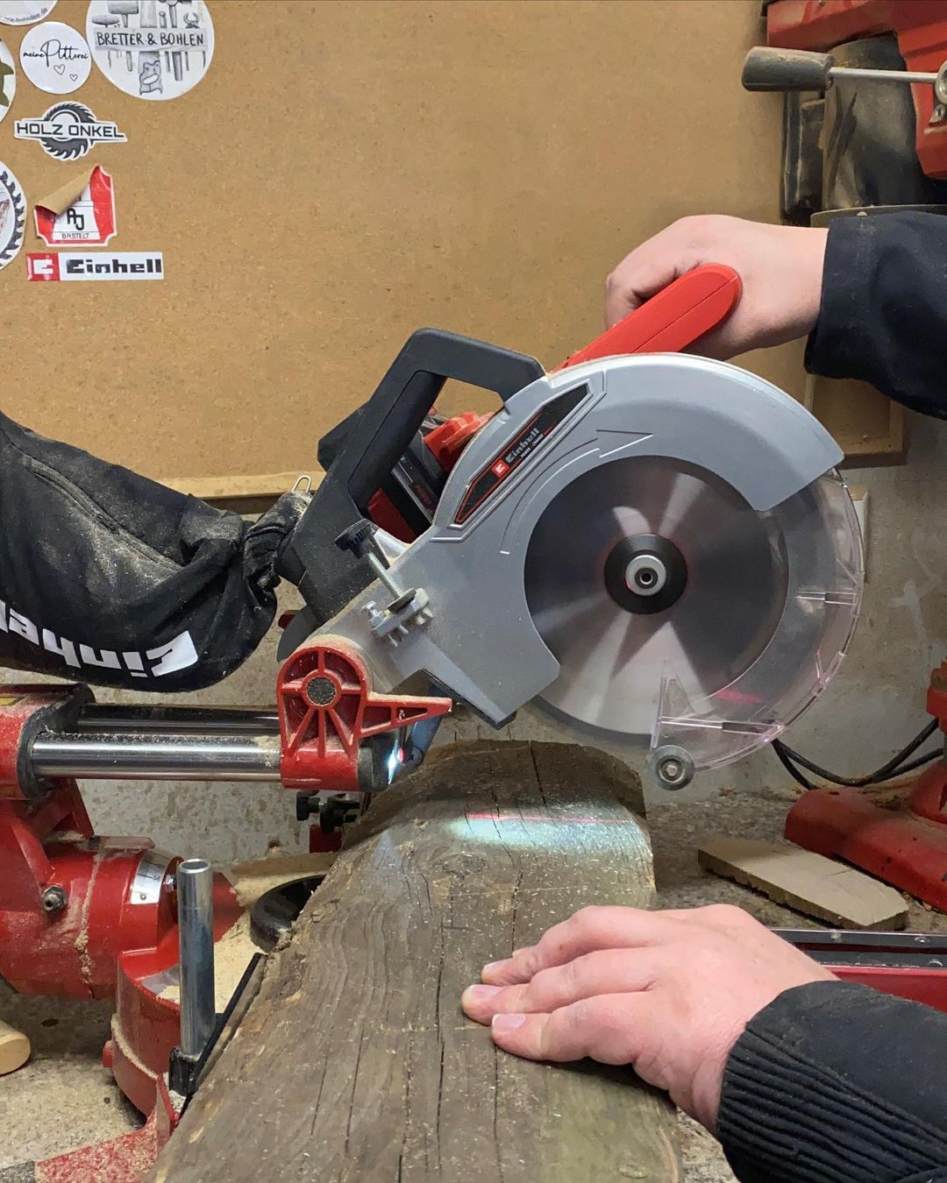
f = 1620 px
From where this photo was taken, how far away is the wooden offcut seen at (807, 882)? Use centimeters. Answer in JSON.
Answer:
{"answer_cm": 127.8}
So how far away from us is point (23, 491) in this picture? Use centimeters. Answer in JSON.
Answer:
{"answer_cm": 107.8}
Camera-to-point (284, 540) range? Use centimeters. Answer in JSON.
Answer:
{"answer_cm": 106.9}
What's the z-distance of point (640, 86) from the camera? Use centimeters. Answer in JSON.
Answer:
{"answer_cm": 148.8}
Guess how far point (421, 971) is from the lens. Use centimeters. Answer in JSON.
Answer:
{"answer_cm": 86.8}
